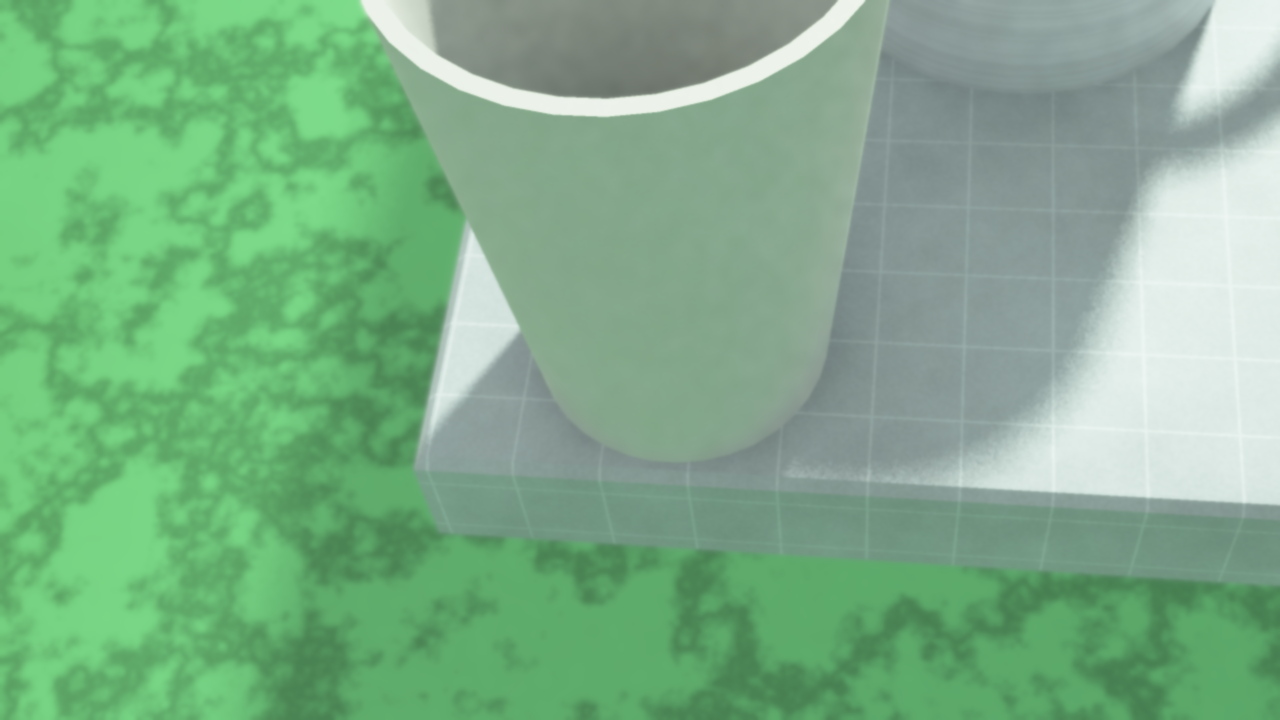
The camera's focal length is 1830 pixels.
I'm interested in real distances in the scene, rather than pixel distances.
the point at (673, 401) to the point at (1009, 513) dist	7cm.
direct distance the point at (472, 87)–the point at (1031, 82)	17cm.
the point at (317, 205) depth from viewpoint	137cm.
